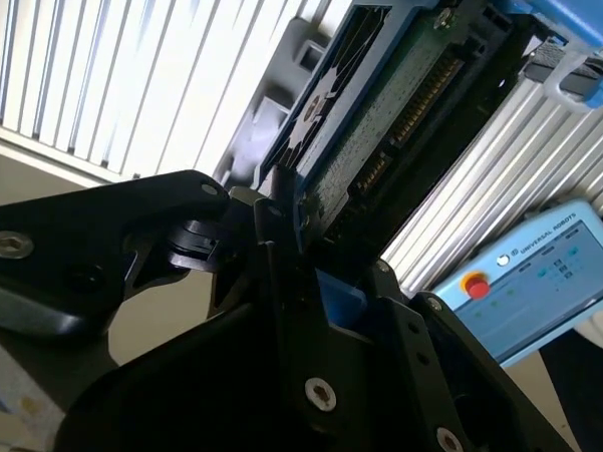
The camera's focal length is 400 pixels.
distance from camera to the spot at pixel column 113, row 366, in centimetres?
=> 7.0
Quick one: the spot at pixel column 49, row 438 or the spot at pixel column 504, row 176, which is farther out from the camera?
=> spot at pixel column 504, row 176
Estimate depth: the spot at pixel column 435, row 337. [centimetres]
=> 11.5
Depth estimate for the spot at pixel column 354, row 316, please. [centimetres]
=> 11.7
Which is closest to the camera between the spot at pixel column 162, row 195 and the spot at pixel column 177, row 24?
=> spot at pixel column 162, row 195
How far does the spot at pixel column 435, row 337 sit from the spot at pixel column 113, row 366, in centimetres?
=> 8.5
